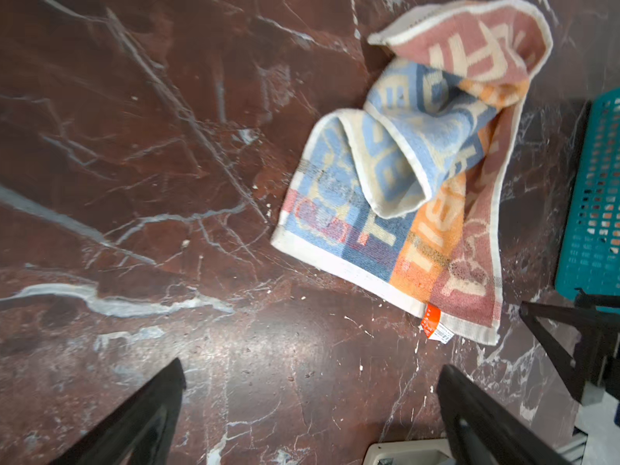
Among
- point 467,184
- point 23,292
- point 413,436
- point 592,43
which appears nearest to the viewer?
point 23,292

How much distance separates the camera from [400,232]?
0.249 meters

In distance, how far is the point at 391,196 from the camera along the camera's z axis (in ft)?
0.737

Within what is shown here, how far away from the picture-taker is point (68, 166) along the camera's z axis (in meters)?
0.141

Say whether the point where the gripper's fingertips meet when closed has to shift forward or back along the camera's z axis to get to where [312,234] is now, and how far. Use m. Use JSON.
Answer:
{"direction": "forward", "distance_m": 0.114}

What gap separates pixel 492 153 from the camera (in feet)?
0.869

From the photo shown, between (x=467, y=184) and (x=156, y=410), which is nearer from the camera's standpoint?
(x=156, y=410)

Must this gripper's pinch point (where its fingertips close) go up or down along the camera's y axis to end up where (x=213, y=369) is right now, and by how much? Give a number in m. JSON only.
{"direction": "down", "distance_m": 0.043}

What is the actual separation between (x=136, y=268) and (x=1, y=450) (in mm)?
112

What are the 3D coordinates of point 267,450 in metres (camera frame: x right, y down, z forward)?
(-0.035, 0.170, 0.219)

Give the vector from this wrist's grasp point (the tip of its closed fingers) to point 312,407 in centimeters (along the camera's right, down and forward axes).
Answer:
(0.4, 9.5, 14.0)

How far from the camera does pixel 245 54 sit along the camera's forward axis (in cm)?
17.3

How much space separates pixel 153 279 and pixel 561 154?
0.522 m

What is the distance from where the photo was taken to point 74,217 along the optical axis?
0.475 feet

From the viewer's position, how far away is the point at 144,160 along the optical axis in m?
0.156

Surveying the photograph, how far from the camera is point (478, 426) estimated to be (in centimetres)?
7.2

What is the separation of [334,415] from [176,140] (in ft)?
0.835

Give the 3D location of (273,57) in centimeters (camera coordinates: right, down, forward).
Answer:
(-2.5, -11.4, 18.2)

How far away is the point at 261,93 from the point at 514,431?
198 millimetres

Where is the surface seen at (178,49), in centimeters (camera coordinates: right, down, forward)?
(-7.9, -10.3, 15.6)

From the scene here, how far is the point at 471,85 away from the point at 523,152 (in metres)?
0.175

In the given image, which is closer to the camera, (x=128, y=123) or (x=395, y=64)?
(x=128, y=123)

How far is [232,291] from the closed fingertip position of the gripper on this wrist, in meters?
0.110

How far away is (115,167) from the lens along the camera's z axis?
0.493 feet

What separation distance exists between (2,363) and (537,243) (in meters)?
0.547

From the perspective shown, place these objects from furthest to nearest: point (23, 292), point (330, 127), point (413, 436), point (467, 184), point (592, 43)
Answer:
1. point (592, 43)
2. point (413, 436)
3. point (467, 184)
4. point (330, 127)
5. point (23, 292)

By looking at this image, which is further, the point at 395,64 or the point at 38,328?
the point at 395,64
